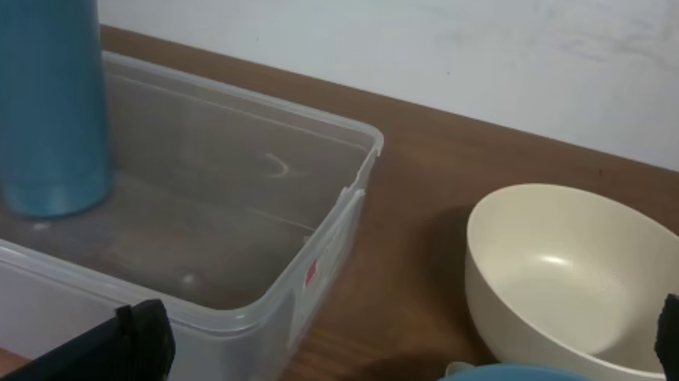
Q: After a left-right mirror of this image, would the blue cup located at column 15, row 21 sit in the right or left half?
A: Right.
Q: Were the blue cup moved across to the gripper's other side, would it appear left of the gripper in the image?
A: No.
Q: Is the container located at column 219, row 234 closest to the right or left edge of the photo?
A: Left.
